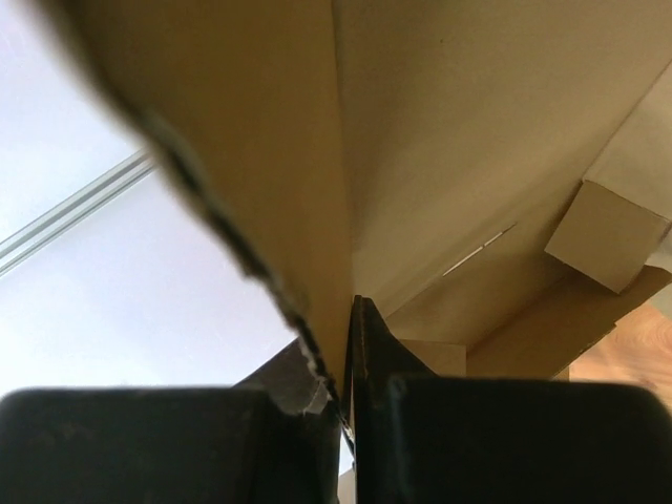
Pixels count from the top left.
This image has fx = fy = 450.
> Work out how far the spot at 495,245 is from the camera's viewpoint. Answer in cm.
26.0cm
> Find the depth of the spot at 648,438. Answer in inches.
1.2in
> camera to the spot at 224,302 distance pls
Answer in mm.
757mm
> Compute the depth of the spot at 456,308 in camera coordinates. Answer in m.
0.275m
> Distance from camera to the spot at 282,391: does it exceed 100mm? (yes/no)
no
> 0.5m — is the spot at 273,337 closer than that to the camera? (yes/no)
no
